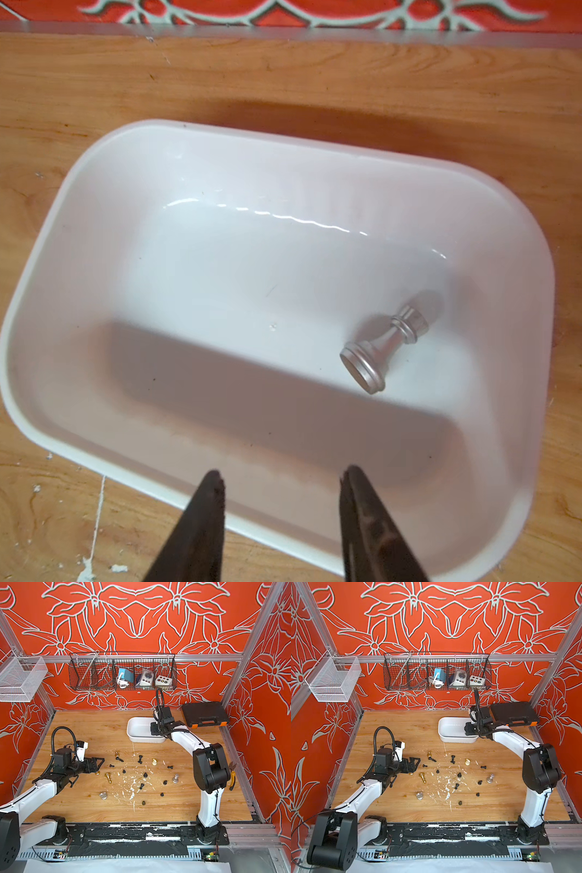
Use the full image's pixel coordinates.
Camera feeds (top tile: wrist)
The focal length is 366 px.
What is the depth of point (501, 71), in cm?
25.0
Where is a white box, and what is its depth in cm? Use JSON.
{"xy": [68, 279], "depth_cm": 21.5}
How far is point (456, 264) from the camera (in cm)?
21.1
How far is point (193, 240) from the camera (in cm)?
25.1
